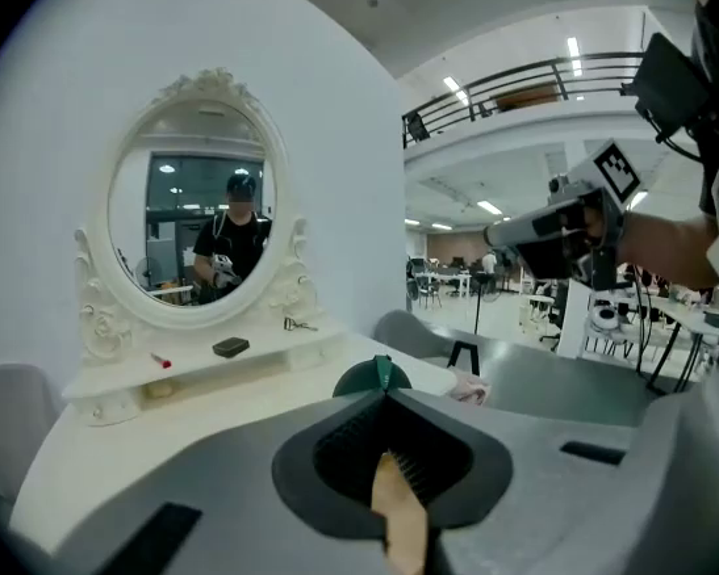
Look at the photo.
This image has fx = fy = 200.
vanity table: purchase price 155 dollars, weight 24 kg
**For pixel 228,327 and pixel 371,114, which is farther from the camera?**
pixel 371,114

**Camera-to-black compact at 230,347 range (millimetres)?**
401 millimeters

**How much distance separates the camera from the eyelash curler at 293,324 (millimetres)?**
564 millimeters

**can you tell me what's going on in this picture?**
a gripper is held over a cream vanity table with an ornate mirror reflecting a person in a dark cap, with a busy open workspace off to the right.

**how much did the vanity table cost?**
the vanity table cost 155 dollars.

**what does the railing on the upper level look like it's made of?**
it looks like it's made of dark metal.

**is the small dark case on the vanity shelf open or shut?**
shut

